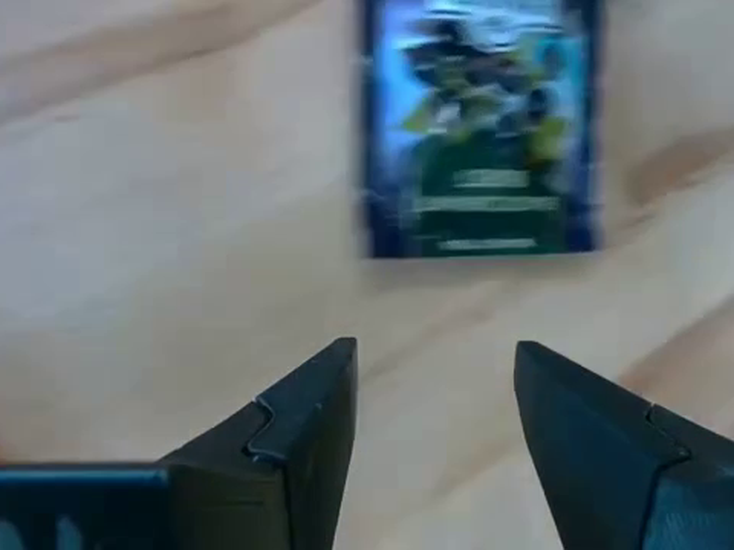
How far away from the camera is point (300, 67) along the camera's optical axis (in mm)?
109

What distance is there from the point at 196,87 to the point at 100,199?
29 mm

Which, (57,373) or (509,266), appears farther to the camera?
(509,266)

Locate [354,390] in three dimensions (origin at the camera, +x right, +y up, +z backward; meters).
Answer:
(-0.002, -0.022, -0.095)

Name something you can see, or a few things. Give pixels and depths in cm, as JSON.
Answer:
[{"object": "blue sachet", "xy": [480, 130], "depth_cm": 11.7}]

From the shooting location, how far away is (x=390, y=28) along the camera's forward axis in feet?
0.365

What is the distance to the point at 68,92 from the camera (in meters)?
0.097

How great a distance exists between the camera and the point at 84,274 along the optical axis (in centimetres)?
10.2

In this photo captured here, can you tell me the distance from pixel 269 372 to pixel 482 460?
6.5 cm

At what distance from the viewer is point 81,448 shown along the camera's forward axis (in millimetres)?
106

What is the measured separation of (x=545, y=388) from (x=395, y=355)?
0.044 metres

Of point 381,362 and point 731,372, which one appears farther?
point 731,372

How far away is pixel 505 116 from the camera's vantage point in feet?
0.388

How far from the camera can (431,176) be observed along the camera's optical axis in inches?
4.57

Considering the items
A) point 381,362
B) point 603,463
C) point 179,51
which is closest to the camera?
point 603,463

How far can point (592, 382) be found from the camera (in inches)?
3.20

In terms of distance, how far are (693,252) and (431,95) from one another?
0.334 ft

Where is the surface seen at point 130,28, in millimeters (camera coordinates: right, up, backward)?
(-46, 48, -99)
